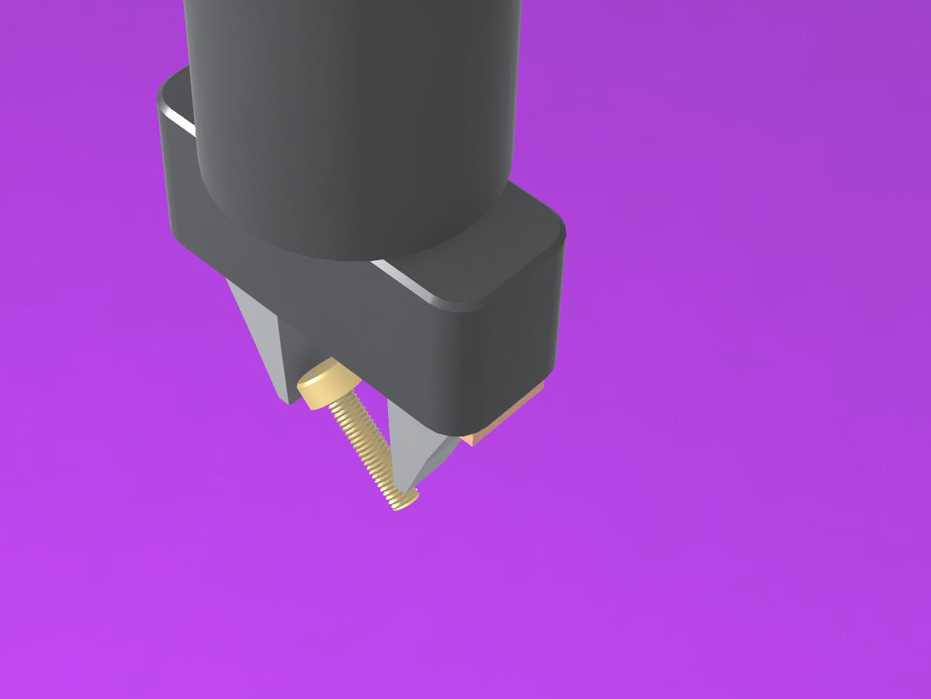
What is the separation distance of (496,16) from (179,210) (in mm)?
113

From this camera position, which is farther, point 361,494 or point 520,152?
point 520,152

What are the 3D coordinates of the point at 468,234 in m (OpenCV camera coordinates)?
(0.001, -0.024, 0.469)

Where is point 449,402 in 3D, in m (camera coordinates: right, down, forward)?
(-0.003, 0.011, 0.478)

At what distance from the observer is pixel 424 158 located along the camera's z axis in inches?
17.39

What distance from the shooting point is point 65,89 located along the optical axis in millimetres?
2276

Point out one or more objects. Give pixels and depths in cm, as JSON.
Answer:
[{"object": "bolt", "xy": [355, 422], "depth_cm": 54.9}]

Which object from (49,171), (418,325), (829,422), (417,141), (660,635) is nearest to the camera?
(417,141)

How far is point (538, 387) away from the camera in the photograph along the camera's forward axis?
50.3 cm

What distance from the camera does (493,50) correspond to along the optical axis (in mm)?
436

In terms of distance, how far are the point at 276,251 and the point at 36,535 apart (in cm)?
146.1

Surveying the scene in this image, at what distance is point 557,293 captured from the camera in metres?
0.48

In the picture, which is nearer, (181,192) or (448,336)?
(448,336)

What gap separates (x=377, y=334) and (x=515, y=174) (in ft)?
5.67

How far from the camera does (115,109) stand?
88.83 inches

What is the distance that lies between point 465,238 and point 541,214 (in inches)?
0.69

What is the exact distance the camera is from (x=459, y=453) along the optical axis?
6.449 feet

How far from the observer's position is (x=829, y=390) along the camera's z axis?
6.613 feet
